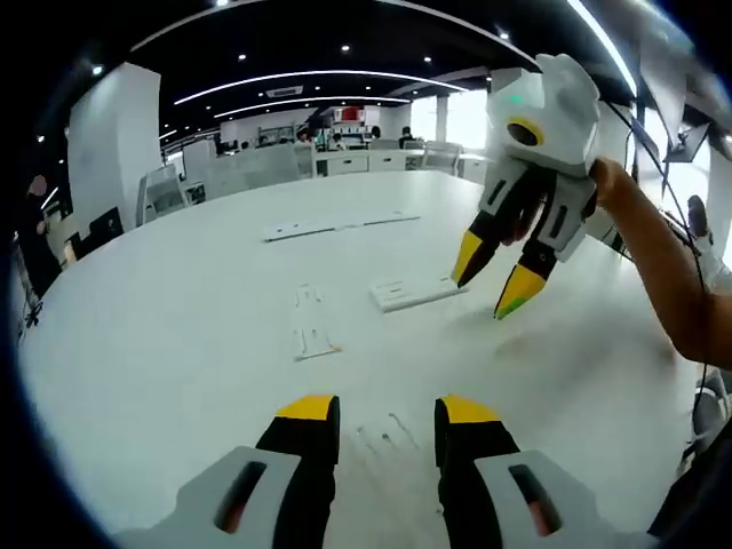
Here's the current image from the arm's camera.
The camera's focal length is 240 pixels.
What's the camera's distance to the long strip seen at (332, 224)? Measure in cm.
42.4 cm
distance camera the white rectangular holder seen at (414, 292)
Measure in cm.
25.6 cm
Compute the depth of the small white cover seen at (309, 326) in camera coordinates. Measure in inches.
8.4 in
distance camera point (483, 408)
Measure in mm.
87 mm
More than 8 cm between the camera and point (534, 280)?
Yes
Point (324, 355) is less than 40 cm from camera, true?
Yes
